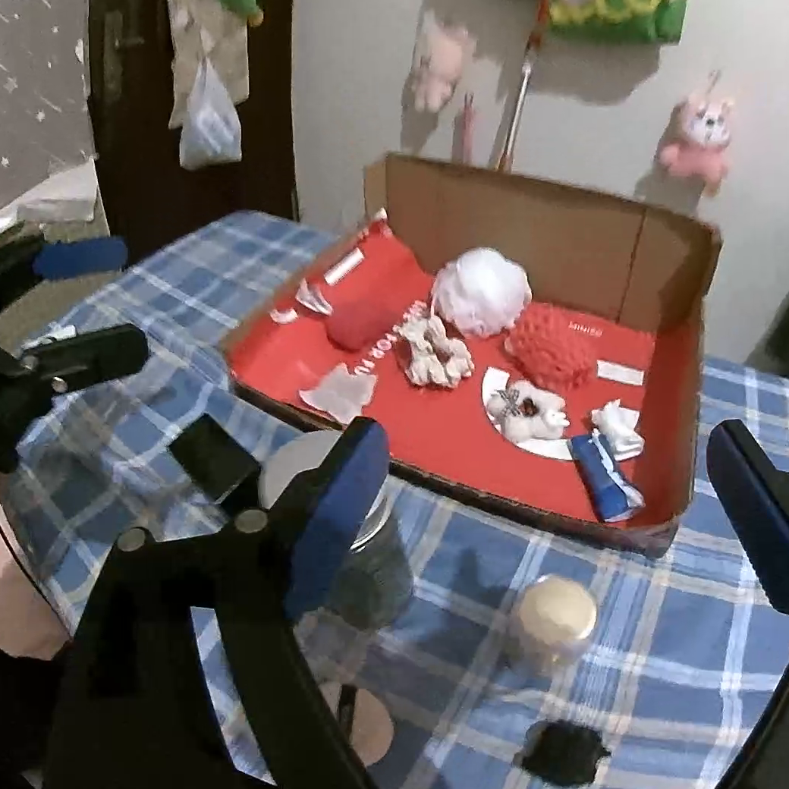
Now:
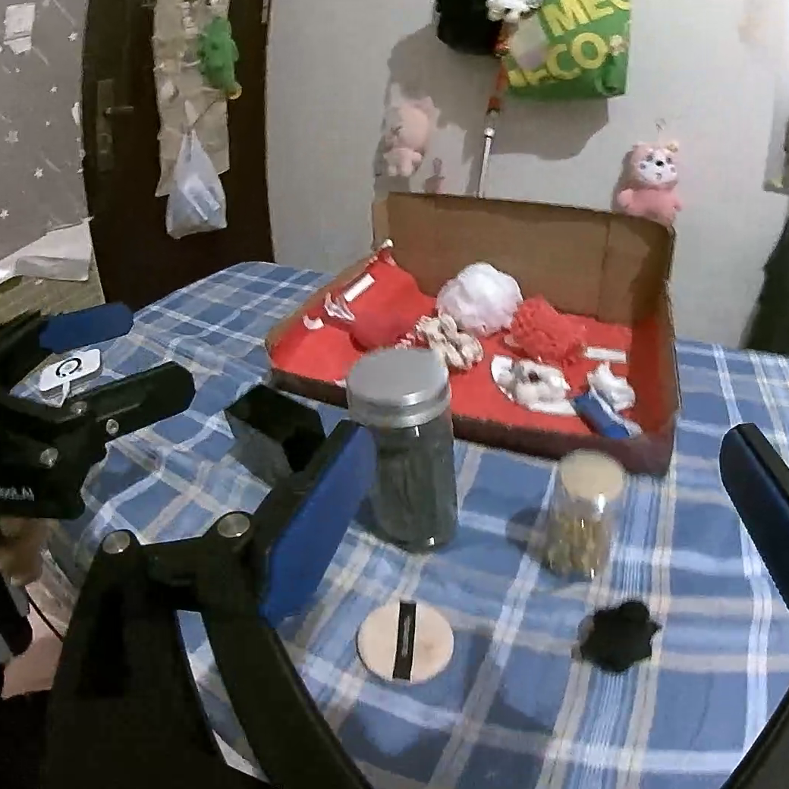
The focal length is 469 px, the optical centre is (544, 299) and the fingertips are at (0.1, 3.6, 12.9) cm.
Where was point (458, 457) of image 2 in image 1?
[423, 518]
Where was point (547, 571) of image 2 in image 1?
[504, 665]
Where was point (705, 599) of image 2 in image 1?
[669, 724]
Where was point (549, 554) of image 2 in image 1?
[509, 649]
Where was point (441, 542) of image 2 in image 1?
[392, 620]
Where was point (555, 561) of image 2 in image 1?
[515, 657]
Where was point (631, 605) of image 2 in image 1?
[583, 730]
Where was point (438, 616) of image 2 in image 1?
[380, 704]
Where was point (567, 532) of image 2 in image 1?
[531, 641]
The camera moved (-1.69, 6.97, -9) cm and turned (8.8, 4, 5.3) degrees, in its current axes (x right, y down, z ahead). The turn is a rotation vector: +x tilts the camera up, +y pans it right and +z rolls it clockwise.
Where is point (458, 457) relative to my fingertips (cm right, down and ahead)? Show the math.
Same point in image 1: (423, 518)
Lens distortion: too large to triangulate
Depth by eye ≈ 34.0 cm
Right of the camera ≈ -6.6 cm
Down from the camera ≈ 12.1 cm
Offset = (right, down, depth) - fingertips = (-6.6, 12.1, 34.0) - (0.1, 3.6, 12.9) = (-6.7, 8.5, 21.1) cm
If I closed now, would that point be between the fingertips? no
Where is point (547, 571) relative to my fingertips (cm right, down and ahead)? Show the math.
Same point in image 1: (504, 665)
Lens distortion: too large to triangulate
Depth by eye ≈ 26.0 cm
Right of the camera ≈ 0.2 cm
Down from the camera ≈ 17.2 cm
Offset = (right, down, depth) - fingertips = (0.2, 17.2, 26.0) - (0.1, 3.6, 12.9) = (0.1, 13.6, 13.1) cm
If I closed now, would that point be between the fingertips? no
